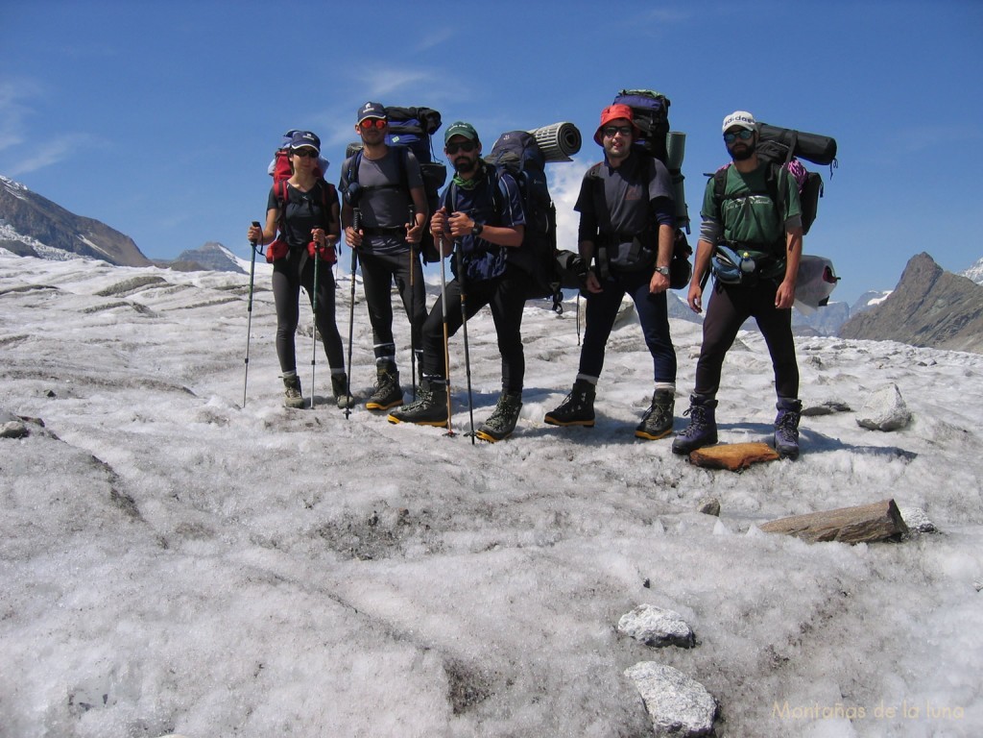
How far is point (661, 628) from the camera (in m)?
3.254
